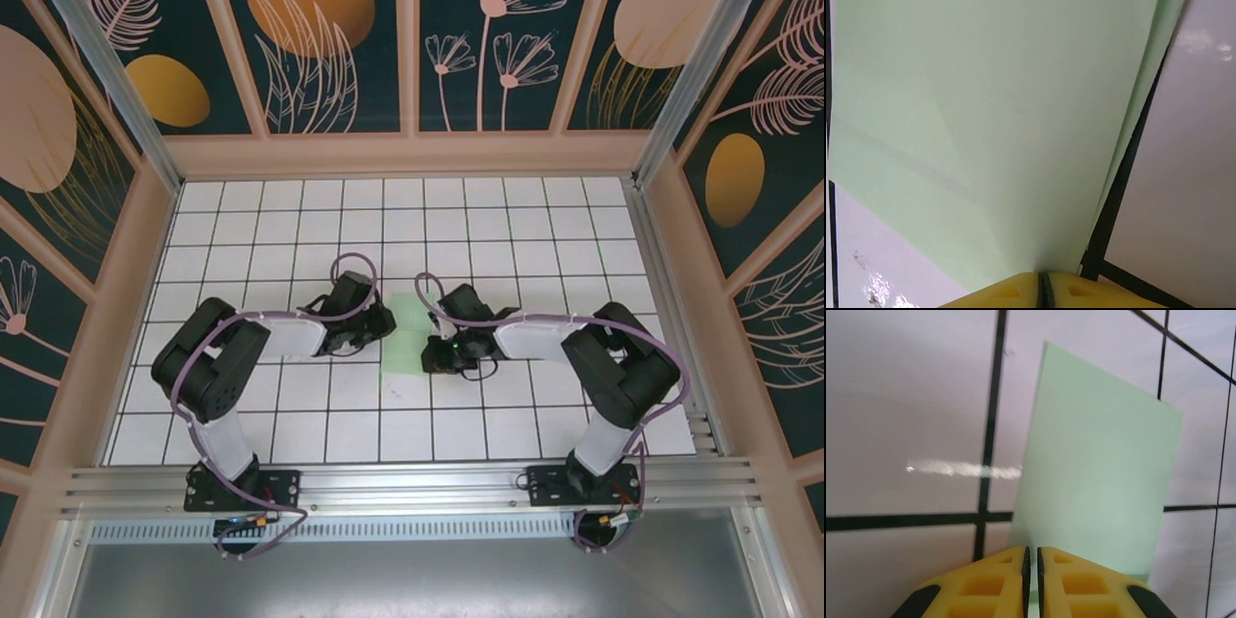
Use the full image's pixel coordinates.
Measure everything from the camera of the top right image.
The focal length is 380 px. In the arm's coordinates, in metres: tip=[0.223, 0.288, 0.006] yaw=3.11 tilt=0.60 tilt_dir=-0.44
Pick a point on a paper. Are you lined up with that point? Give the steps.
Paper: at (992, 78)
Going straight down, the gripper lands at: (1048, 290)
Gap right in the image: about -0.014 m
Gap up in the image: about 0.052 m
Image right, in the arm's axes = (cos(yaw), sin(yaw)) = (cos(3.11), sin(3.11)) = (-1.000, 0.032)
Image up, in the arm's axes = (-sin(yaw), cos(yaw)) = (-0.032, -1.000)
Move = gap right * image right + gap up * image up = -0.014 * (-1.000, 0.032) + 0.052 * (-0.032, -1.000) = (0.012, -0.052) m
Target = tip + move = (0.223, 0.288) + (0.012, -0.052) = (0.235, 0.236) m
Distance to move = sqrt(0.012^2 + (-0.052)^2) = 0.053 m
Lined up (within 0.02 m)? 0.053 >= 0.02, so no
